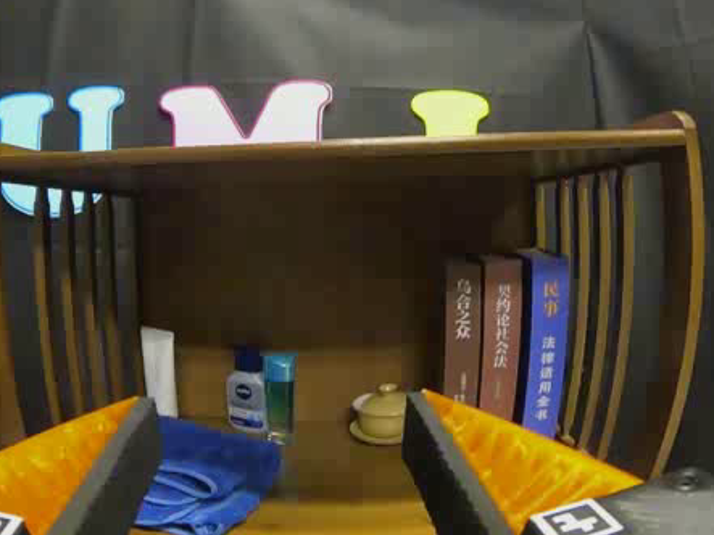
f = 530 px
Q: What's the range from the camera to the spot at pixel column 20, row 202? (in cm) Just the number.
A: 88.8
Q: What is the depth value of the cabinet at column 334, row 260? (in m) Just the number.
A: 0.671
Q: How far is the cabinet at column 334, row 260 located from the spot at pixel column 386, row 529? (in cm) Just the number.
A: 38.2
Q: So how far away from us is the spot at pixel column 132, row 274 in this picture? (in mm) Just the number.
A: 639
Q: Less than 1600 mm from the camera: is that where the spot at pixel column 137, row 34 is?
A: yes
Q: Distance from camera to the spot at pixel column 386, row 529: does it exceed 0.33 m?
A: yes
